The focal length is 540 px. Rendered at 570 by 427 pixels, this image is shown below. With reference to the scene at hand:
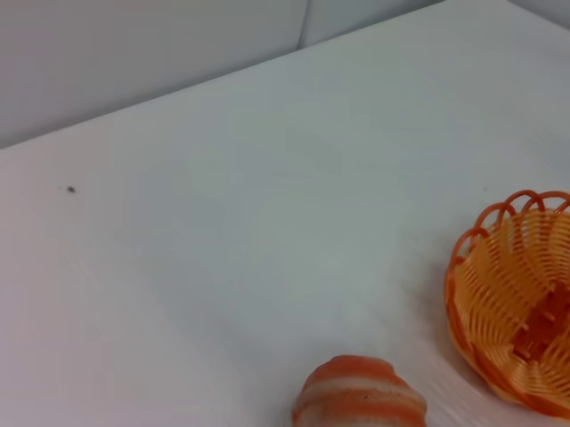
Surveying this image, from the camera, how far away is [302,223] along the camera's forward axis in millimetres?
343

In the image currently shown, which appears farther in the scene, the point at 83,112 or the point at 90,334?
the point at 83,112

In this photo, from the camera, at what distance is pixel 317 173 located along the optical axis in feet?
1.25

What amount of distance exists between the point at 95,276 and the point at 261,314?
0.09 meters

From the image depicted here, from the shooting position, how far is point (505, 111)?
0.50 m

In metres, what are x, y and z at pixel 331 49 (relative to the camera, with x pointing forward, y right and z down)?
(0.520, 0.050, -0.159)

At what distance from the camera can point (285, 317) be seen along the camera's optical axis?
289mm

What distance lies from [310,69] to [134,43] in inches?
6.69

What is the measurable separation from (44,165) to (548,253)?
30.6 cm

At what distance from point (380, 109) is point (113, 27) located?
0.729 feet

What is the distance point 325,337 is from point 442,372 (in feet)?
0.20

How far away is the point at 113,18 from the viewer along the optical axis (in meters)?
0.35

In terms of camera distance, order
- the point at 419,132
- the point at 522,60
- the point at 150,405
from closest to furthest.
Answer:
the point at 150,405
the point at 419,132
the point at 522,60

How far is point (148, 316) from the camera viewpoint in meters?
0.27

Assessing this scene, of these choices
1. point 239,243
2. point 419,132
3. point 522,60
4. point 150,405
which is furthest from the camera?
point 522,60

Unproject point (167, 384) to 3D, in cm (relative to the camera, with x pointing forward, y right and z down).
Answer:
(25.0, -5.1, 7.7)

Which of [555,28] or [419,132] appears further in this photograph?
[555,28]

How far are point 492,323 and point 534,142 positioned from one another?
23.2cm

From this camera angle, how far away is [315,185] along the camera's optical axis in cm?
37.2

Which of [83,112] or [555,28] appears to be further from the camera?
[555,28]

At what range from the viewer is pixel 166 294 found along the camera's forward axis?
11.23 inches

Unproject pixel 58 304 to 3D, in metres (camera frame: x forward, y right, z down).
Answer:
(0.268, -0.108, 0.044)

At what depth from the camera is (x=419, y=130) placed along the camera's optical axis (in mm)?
448
